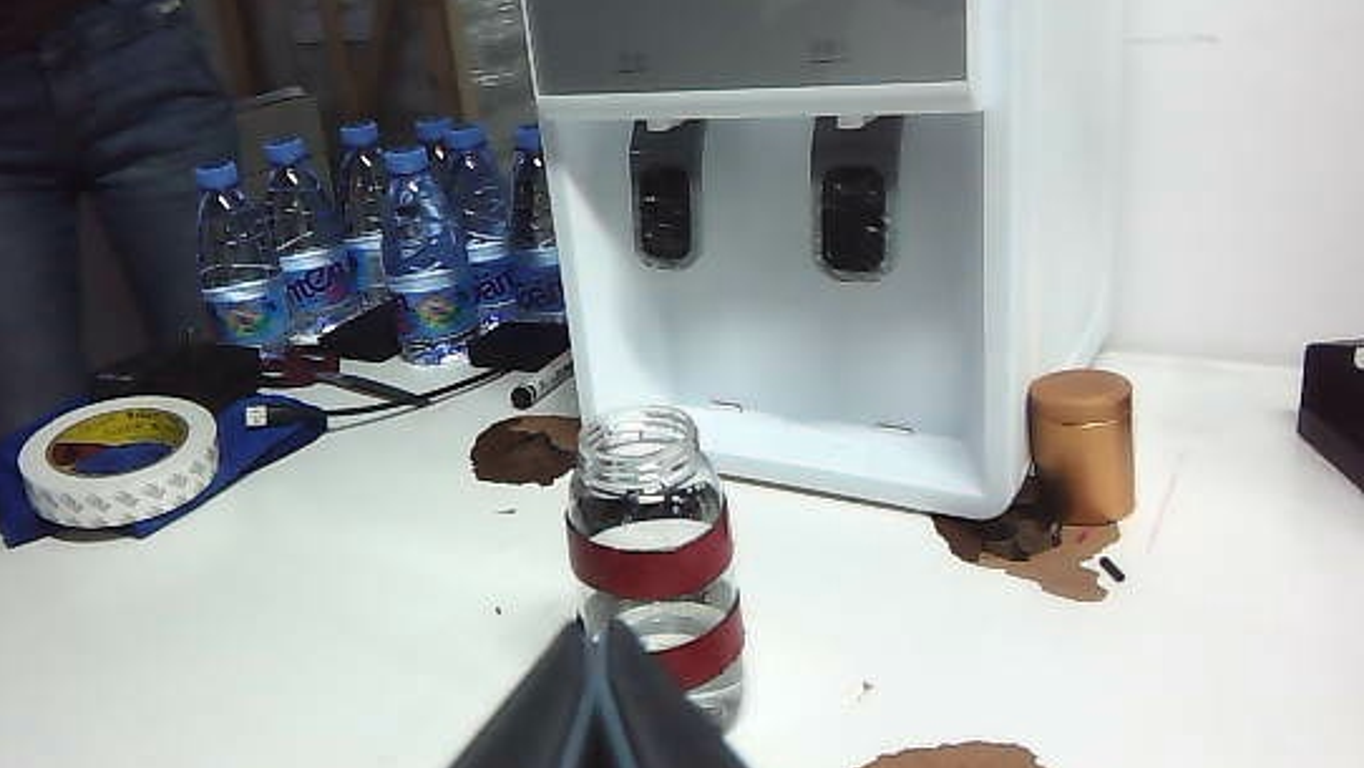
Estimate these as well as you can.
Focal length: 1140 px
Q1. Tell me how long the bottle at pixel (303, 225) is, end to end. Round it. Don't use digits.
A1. Seven inches

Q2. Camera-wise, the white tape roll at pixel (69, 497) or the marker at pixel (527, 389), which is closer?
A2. The white tape roll

